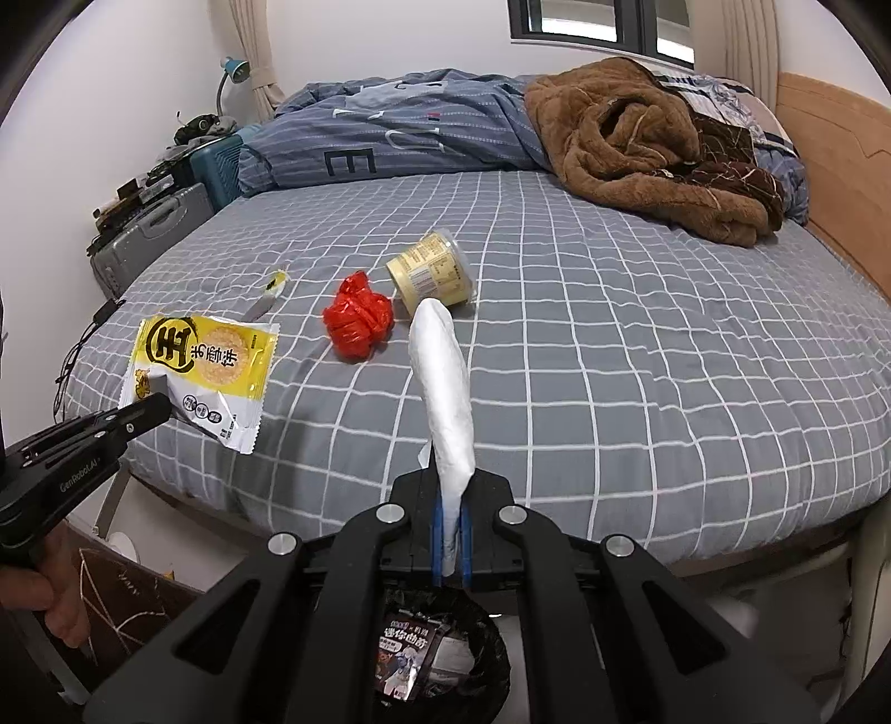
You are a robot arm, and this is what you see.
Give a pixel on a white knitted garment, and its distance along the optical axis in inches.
White knitted garment not found
Where in the image do you see the bin, and how far from the camera (in inches)?
[445, 656], 16.9 inches
Point to the crumpled red bag, then give the depth in inches.
[359, 320], 11.9 inches
Does the photo show a tipped yellow cup?
Yes
What is the distance between the camera and the white tissue located at [445, 379]? Report lengths in inches. Digits only.
4.4
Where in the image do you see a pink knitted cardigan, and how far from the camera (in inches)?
Not visible
